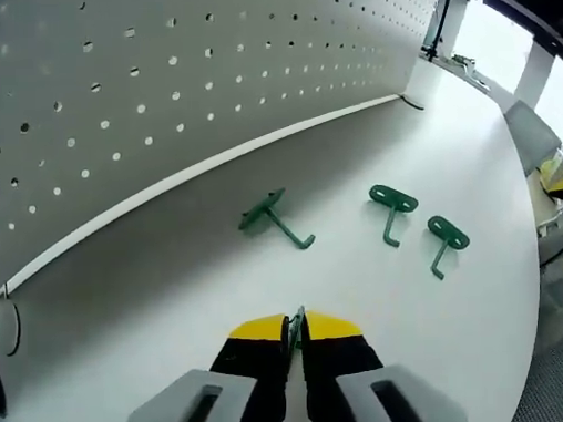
depth offset the point at column 354, row 151 relative to the pegboard at column 156, row 75 (inches) ... 5.0
far object the point at column 194, row 160 vs the point at column 446, row 96 ... point at column 446, row 96
the point at column 440, row 256 compared to the point at column 170, row 292, nearer ... point at column 170, row 292
the point at column 418, row 343 / the pegboard at column 156, row 75 distance (inches) ... 9.4
